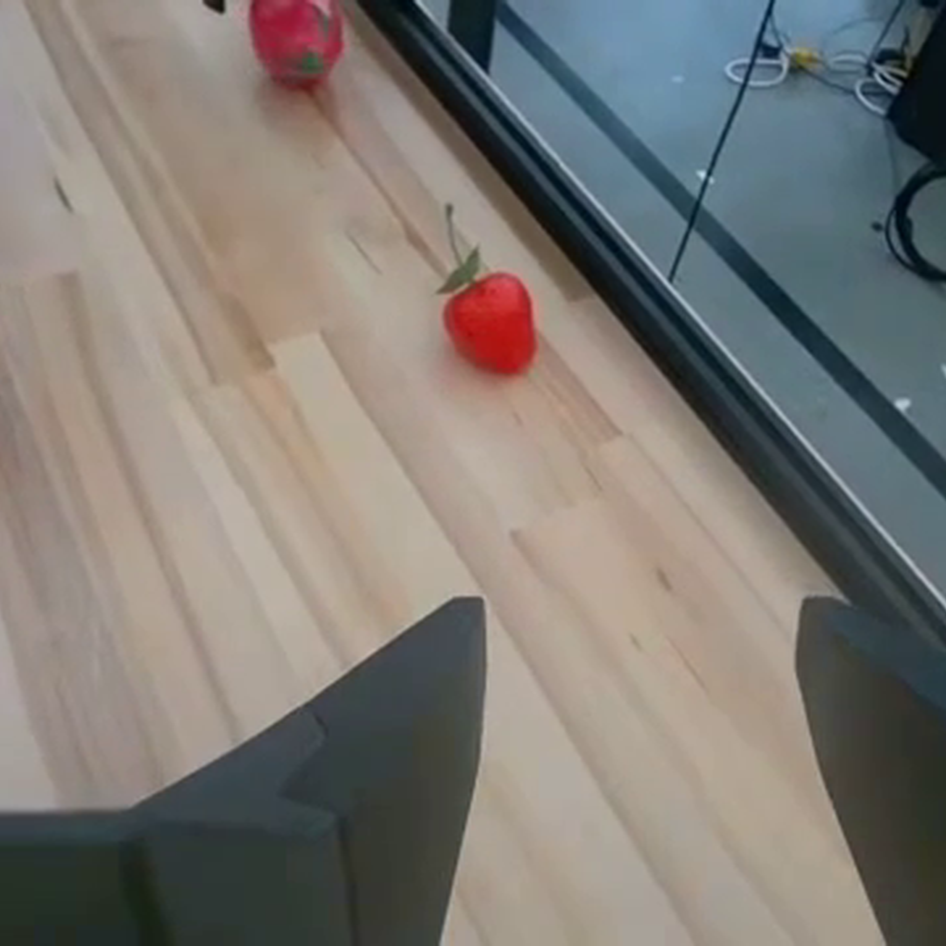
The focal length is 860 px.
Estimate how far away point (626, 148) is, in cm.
200.6
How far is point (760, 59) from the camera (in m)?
2.37
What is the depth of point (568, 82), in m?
2.12
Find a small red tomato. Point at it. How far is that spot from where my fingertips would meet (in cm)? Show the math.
Where the fingertips would meet: pixel (655, 622), depth ≈ 10.9 cm
Small red tomato: pixel (303, 64), depth ≈ 44.9 cm
Ahead = object depth − fingertip depth = 44.9 − 10.9 = 34.0 cm
Right of the fingertips ≈ -15.3 cm
Down from the fingertips ≈ -23.7 cm
Total distance = √(ahead² + right² + down²) = √(34.0² + (-15.3)² + (-23.7)²) = 44.2 cm
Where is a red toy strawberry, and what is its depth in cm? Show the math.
Position in the image: (490, 306)
Opposite edges: (451, 295), (521, 283)
Size in pixels = √((521 − 451)² + (295 − 283)²) = 71 px
Actual size ≈ 3.0 cm
Depth = focal length × actual size / size in pixels = 860 × 3.0 / 71 = 36.3 cm
